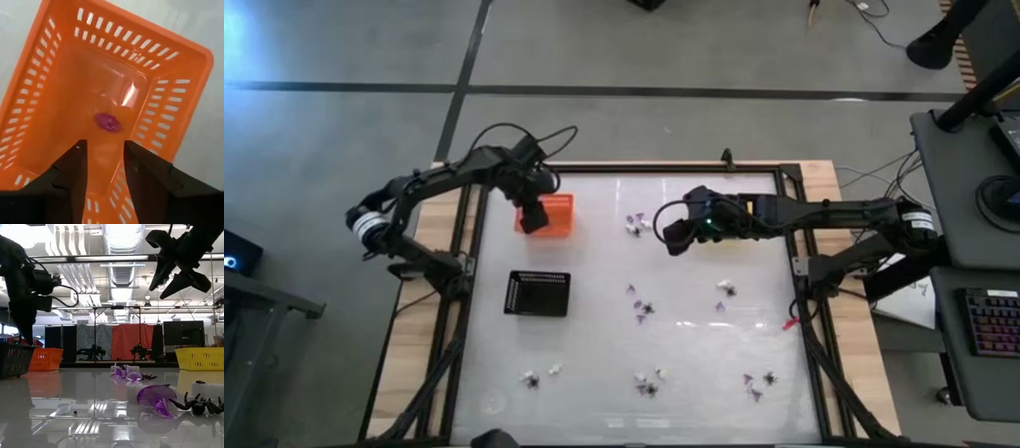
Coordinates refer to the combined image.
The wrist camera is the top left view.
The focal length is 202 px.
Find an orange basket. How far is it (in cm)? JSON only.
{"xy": [73, 112], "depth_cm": 18.1}
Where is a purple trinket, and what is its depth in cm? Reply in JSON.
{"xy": [106, 122], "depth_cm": 18.2}
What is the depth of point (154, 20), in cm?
18.2
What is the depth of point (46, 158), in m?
0.183
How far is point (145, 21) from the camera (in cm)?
12.5
